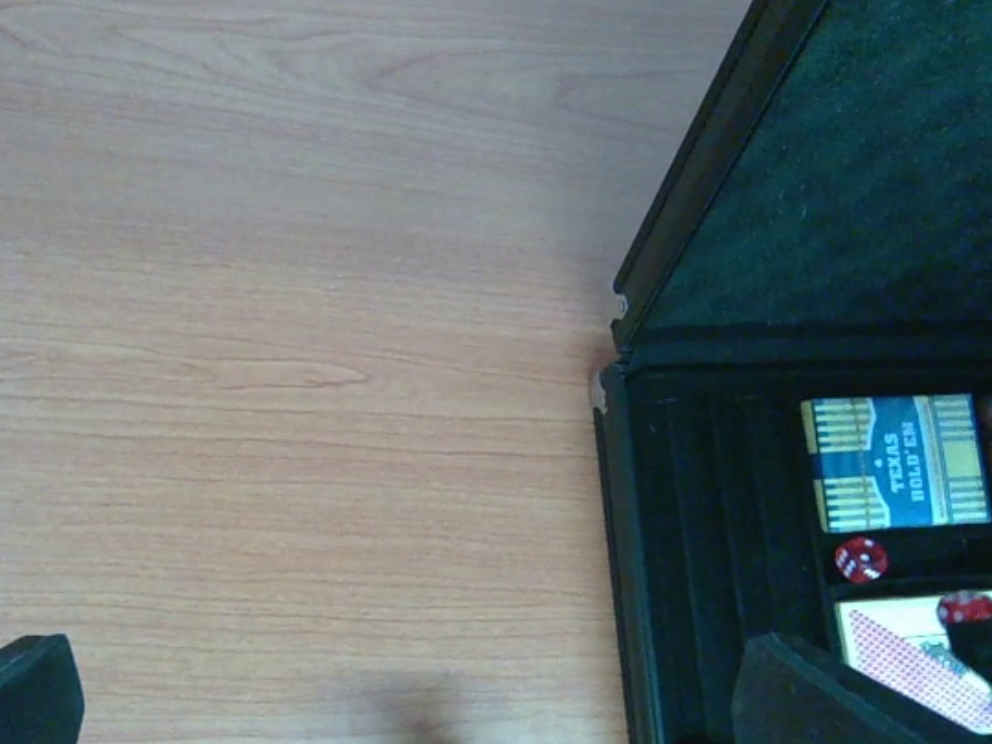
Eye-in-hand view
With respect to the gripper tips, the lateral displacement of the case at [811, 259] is 17.3 cm right.
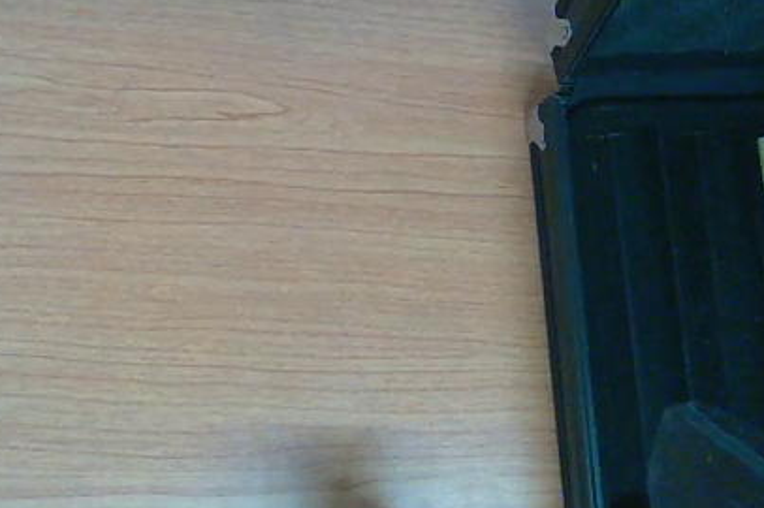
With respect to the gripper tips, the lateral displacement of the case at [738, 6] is 16.8 cm right.
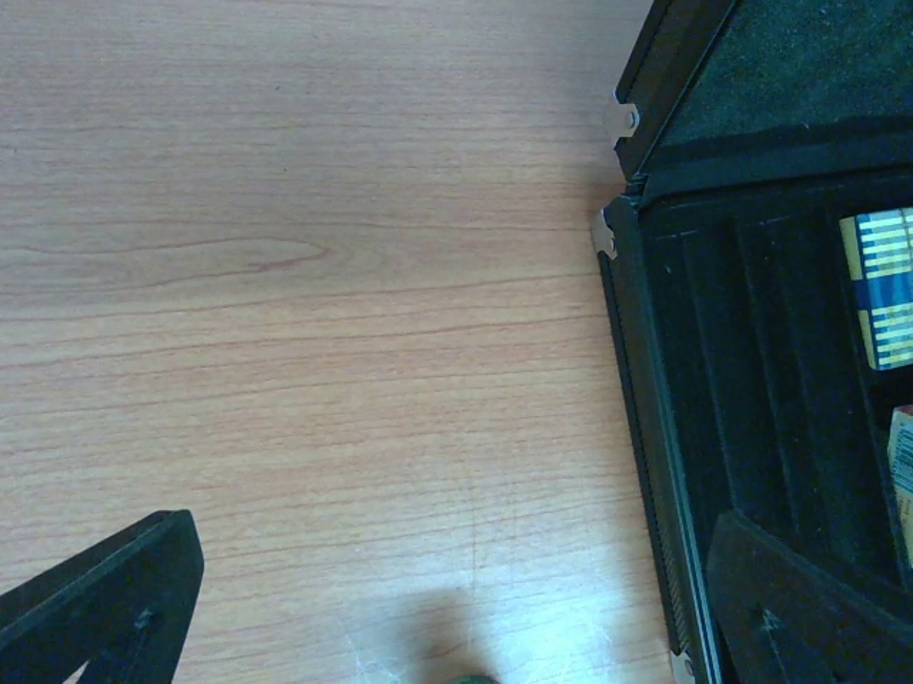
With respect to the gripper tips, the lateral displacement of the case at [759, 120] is 10.7 cm right.
